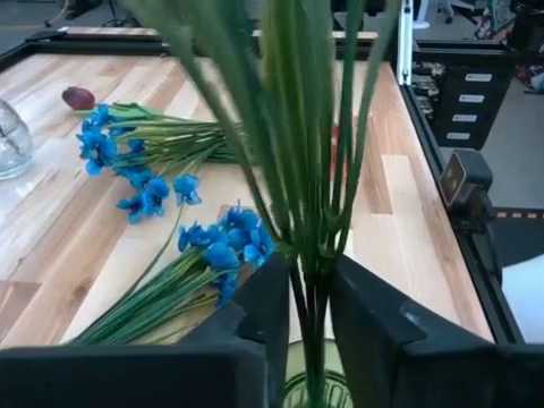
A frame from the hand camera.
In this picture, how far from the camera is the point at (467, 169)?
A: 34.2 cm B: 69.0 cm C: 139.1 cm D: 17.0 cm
A: 34.2 cm
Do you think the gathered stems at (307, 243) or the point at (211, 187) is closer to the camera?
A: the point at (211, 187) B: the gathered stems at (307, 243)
B: the gathered stems at (307, 243)
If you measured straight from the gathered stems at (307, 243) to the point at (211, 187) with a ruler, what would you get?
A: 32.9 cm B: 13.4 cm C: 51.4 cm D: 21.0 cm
A: 32.9 cm
